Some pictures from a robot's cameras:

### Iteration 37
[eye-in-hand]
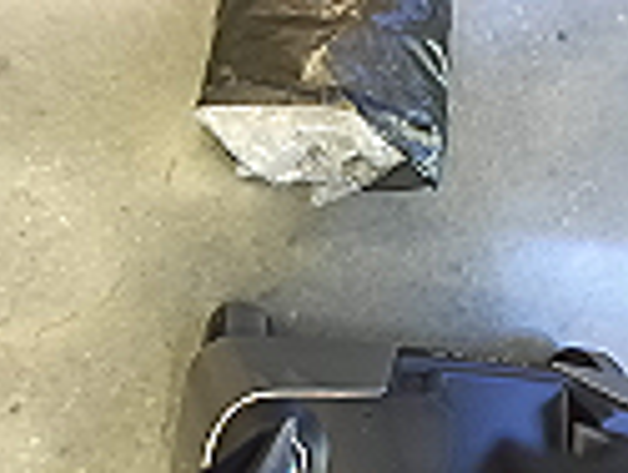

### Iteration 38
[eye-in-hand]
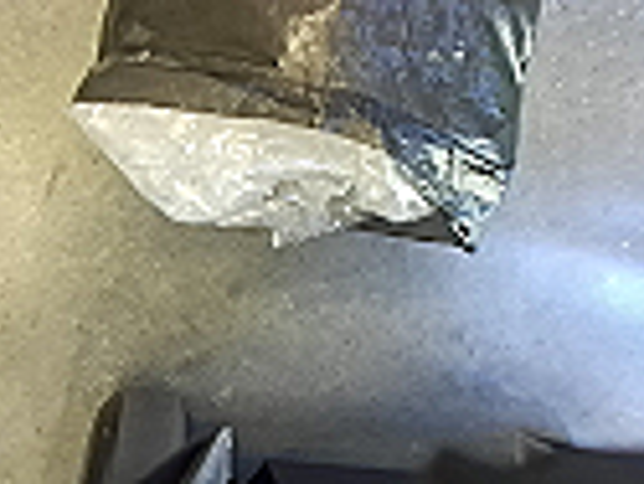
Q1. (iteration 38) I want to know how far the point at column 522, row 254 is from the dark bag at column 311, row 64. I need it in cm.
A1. 45.5 cm

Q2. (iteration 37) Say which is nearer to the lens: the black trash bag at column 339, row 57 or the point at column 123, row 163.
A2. The black trash bag at column 339, row 57

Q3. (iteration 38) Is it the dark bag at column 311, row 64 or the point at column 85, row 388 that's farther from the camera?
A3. The point at column 85, row 388

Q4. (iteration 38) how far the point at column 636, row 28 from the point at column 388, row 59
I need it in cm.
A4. 52.6 cm

